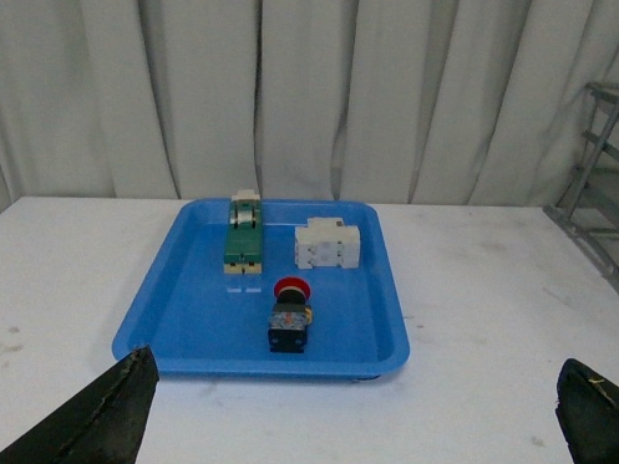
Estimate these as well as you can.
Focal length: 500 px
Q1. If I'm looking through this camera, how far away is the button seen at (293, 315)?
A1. Approximately 18.4 in

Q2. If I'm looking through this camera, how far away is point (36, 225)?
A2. Approximately 26.7 in

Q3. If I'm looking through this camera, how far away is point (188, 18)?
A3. Approximately 23.7 in

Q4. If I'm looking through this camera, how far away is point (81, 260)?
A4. Approximately 23.7 in

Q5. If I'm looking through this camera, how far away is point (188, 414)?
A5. Approximately 15.9 in

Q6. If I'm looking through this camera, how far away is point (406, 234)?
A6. Approximately 26.6 in

